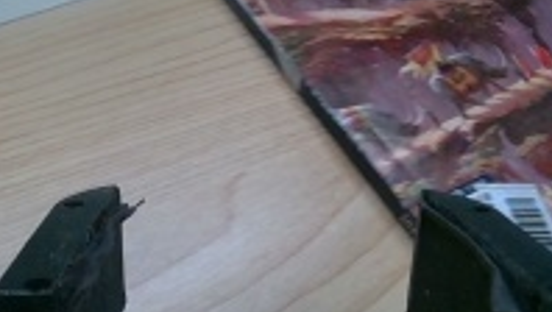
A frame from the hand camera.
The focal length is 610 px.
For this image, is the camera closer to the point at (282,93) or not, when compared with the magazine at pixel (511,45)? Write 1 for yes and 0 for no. 1
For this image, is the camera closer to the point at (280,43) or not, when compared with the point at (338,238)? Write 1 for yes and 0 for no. 0
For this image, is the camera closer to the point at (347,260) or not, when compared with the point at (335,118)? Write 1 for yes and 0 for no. 1
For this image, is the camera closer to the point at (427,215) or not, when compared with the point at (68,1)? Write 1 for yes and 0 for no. 1
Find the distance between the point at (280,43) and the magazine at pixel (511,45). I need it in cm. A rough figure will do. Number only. 9
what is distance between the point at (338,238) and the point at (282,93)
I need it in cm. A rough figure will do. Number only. 5
